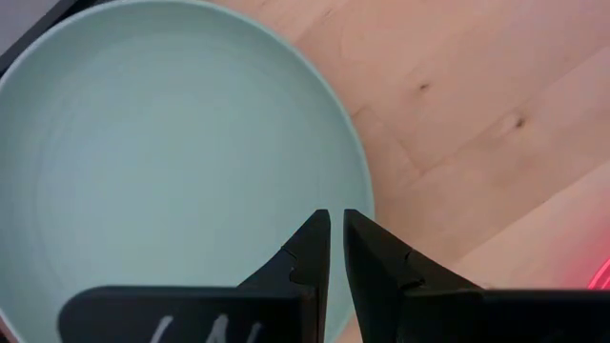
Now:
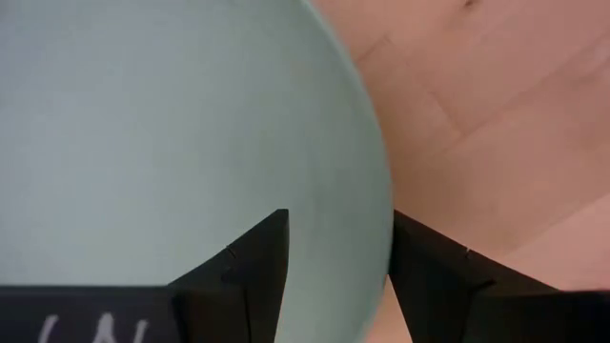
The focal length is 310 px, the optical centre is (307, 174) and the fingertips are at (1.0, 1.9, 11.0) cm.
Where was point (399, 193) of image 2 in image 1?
[379, 213]
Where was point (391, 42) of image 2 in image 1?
[371, 109]
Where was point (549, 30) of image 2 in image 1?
[473, 107]
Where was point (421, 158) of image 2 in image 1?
[394, 188]
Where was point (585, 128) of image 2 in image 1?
[499, 174]
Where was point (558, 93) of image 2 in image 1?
[481, 149]
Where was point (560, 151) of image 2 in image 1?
[485, 189]
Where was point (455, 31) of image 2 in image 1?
[414, 104]
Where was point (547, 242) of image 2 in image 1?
[481, 254]
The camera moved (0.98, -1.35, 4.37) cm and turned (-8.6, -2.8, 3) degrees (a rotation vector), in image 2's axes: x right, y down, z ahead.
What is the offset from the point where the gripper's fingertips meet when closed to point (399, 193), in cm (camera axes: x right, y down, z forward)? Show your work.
Match in image 1: (379, 213)
Lens distortion: small
With the camera's turn undone = (379, 213) rotated by (8.6, 2.8, -3) degrees = (395, 162)
Disparity in y = 162 - 193 = -31 px
Pixels from centre = 162 - 174 = -12 px
Depth = (focal length * move down - pixels from centre * move ahead) / disparity = (310 * (-1.35) - (-12) * 4.37) / (-31) = (-418.5 - (-52.44)) / (-31) = -366.06 / (-31) = 11.8 cm
Right of the camera = (x - centre x) * depth / focal length = (399 - 307) * 11.8 / 310 = 3.5 cm
Down from the camera = (y - centre y) * depth / focal length = (193 - 174) * 11.8 / 310 = 0.7 cm
From the fingertips = (right, down, depth) - fingertips = (3.5, 0.7, 11.8) - (1.0, 1.9, 11.0) = (2.5, -1.2, 0.8) cm
Would the fingertips close on that exact spot? maybe
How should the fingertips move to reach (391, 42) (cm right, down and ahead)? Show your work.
Match in image 1: (371, 109)
Lens distortion: small
With the camera's turn undone = (371, 109) rotated by (8.6, 2.8, -3) degrees = (385, 53)
Disparity in y = 53 - 42 = 11 px
Pixels from centre = 53 - 174 = -121 px
Depth = (focal length * move down - pixels from centre * move ahead) / disparity = (310 * (-1.35) - (-121) * 4.37) / 11 = (-418.5 - (-528.77)) / 11 = 110.27 / 11 = 10.0 cm
Right of the camera = (x - centre x) * depth / focal length = (391 - 307) * 10.0 / 310 = 2.7 cm
Down from the camera = (y - centre y) * depth / focal length = (42 - 174) * 10.0 / 310 = -4.3 cm
From the fingertips = (right, down, depth) - fingertips = (2.7, -4.3, 10.0) - (1.0, 1.9, 11.0) = (1.7, -6.2, -1.0) cm
Would the fingertips close on that exact spot? no
